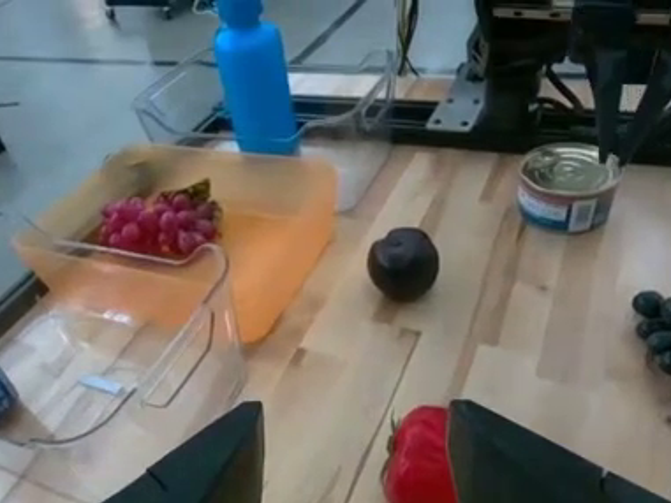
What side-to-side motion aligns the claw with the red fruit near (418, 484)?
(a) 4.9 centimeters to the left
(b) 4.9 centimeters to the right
b
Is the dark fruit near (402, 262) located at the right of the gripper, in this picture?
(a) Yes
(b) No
a
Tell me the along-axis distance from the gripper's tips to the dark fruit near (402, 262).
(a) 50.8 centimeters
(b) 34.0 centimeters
b
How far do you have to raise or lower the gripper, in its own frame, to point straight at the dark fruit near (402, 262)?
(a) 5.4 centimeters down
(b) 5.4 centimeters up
a
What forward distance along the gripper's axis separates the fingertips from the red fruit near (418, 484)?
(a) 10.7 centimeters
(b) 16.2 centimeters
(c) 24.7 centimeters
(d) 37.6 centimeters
b
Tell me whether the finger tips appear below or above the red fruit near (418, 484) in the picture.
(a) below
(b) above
b
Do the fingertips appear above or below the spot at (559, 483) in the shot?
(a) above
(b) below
a
